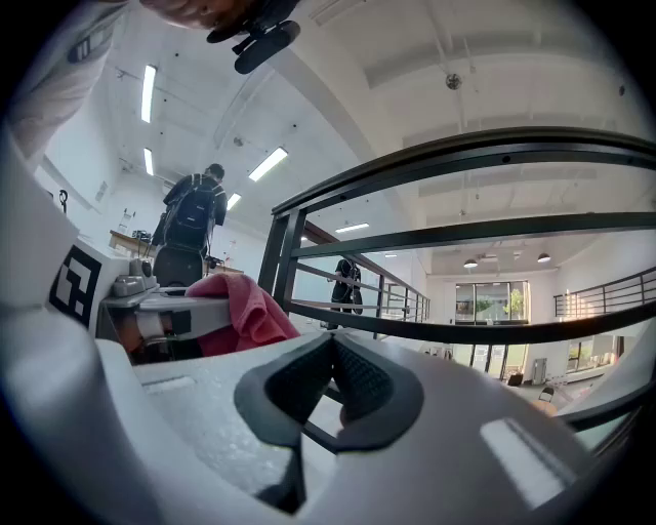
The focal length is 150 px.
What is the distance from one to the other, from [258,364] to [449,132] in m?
3.294

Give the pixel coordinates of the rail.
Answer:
(472, 154)

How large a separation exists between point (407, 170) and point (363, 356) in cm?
38.7

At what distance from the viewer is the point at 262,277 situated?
0.579m

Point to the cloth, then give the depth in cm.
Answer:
[241,312], 13.4 cm

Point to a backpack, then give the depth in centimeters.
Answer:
(194, 229), 80.9 centimeters

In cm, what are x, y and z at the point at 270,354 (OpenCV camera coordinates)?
(-3.7, 5.6, 8.0)

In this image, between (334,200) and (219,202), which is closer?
(334,200)

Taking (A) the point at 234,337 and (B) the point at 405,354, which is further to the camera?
(A) the point at 234,337

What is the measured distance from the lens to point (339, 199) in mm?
460

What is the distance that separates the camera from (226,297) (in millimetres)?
139

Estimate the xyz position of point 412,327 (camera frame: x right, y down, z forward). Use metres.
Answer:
(0.153, 0.131, 0.265)

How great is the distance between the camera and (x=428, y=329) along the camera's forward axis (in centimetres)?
24.6

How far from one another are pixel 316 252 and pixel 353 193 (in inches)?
7.91

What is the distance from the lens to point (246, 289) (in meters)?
0.145

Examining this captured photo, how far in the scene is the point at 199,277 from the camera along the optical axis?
806 mm

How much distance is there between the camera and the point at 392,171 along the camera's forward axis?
34.0 centimetres

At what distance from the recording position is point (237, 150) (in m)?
2.715

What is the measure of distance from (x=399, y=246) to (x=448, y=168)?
22.0cm

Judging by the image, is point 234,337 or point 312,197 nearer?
point 234,337
